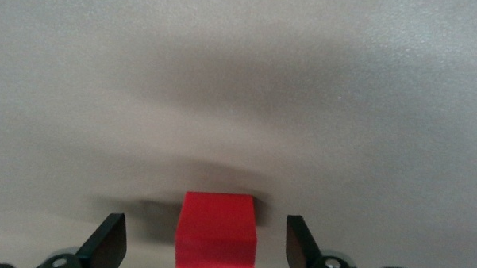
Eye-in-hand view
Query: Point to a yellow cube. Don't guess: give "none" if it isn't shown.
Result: none
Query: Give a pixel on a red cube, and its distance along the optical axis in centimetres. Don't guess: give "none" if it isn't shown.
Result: column 216, row 254, 13.0 cm
